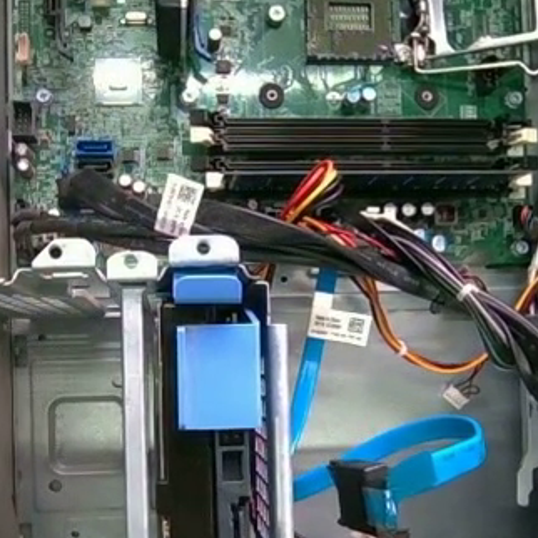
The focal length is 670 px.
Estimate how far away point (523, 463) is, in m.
0.27
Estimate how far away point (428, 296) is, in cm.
26.0
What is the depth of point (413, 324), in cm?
32.6
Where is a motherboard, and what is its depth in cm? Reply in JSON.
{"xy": [219, 59], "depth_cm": 30.8}
